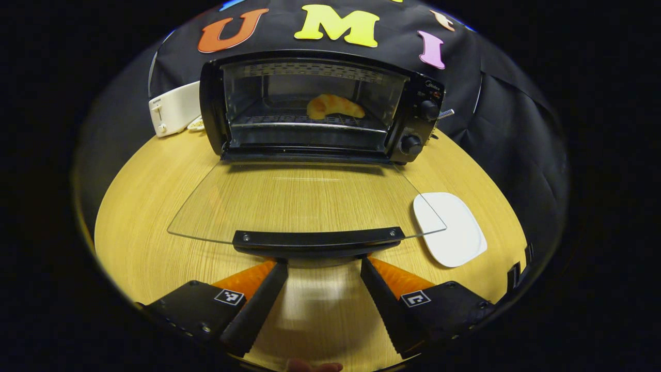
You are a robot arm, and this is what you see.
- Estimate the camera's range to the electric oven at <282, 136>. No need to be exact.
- 25 cm
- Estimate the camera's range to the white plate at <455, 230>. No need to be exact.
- 17 cm
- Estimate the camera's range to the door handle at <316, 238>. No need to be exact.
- 12 cm
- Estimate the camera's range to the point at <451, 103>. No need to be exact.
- 59 cm
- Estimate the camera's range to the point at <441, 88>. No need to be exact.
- 15 cm
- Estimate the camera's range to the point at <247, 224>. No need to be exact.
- 16 cm
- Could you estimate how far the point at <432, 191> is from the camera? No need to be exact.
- 24 cm
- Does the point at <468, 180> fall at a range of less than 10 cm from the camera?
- no
